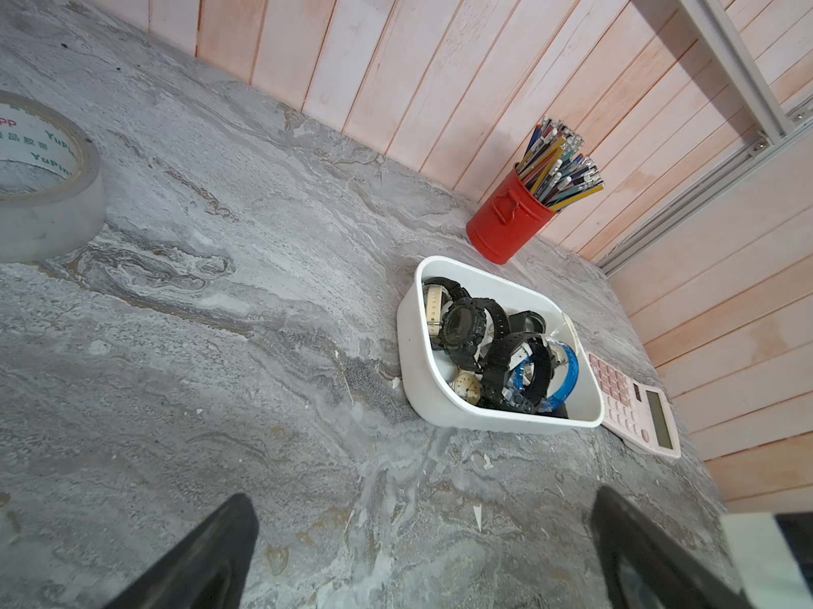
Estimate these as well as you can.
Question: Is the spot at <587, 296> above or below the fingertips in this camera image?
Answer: above

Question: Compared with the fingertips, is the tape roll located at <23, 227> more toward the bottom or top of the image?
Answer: top

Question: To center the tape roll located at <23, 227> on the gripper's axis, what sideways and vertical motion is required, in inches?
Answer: left 9.2 inches; up 1.6 inches

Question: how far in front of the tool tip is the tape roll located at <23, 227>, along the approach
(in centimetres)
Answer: roughly 13.7 centimetres

